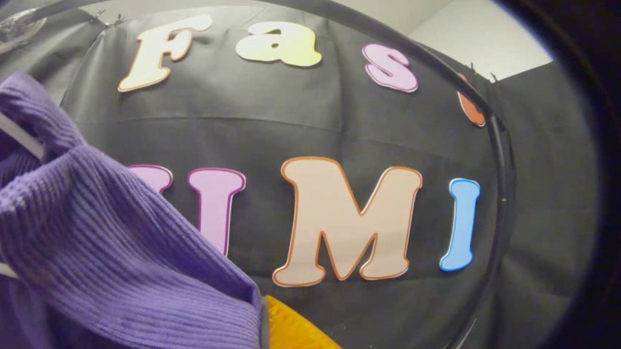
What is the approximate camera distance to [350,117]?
1.794ft

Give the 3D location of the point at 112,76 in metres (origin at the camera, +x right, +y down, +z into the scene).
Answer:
(-0.570, -0.386, 0.459)

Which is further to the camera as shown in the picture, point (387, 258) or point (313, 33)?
point (313, 33)

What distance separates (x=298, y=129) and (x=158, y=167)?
33.0 cm

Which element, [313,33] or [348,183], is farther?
[313,33]

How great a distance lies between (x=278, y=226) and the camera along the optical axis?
0.452 m

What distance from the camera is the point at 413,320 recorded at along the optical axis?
0.485 metres

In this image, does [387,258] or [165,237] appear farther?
[387,258]

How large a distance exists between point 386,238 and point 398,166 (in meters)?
0.191

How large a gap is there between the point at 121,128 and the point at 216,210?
0.364m

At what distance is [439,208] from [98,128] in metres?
0.964

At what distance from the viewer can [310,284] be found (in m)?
0.441

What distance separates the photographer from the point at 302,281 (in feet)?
1.439

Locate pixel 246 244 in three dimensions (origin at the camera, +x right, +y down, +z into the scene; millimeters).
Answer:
(-127, 160, 435)

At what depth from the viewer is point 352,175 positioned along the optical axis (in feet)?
1.649

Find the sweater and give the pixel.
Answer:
[114,247]

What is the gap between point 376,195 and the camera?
503mm

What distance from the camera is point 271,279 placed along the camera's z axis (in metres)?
0.427
